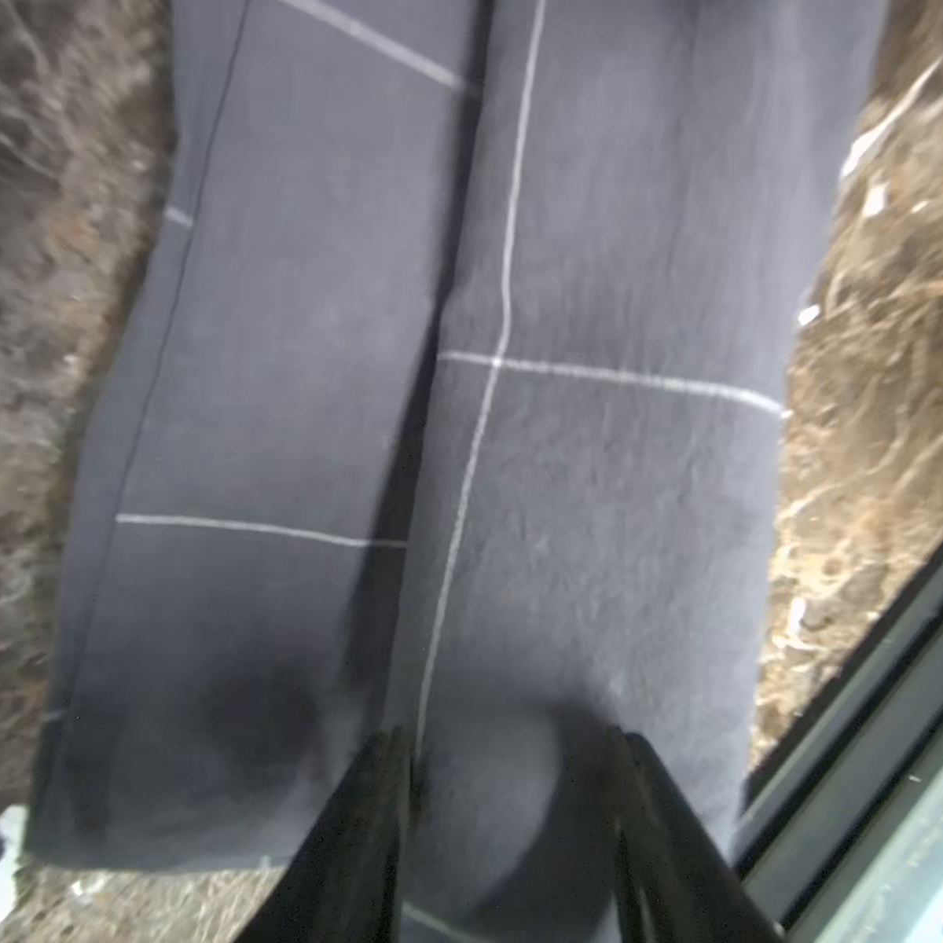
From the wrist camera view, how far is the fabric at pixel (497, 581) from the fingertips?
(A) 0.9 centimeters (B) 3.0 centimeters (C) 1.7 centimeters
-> (B) 3.0 centimeters
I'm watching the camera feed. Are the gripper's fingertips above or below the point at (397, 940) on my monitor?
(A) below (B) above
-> (B) above
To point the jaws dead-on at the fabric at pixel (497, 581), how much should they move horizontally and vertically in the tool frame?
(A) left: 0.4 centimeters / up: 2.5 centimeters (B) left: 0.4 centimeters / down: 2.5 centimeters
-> (A) left: 0.4 centimeters / up: 2.5 centimeters
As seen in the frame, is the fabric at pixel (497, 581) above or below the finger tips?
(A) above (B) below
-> (A) above
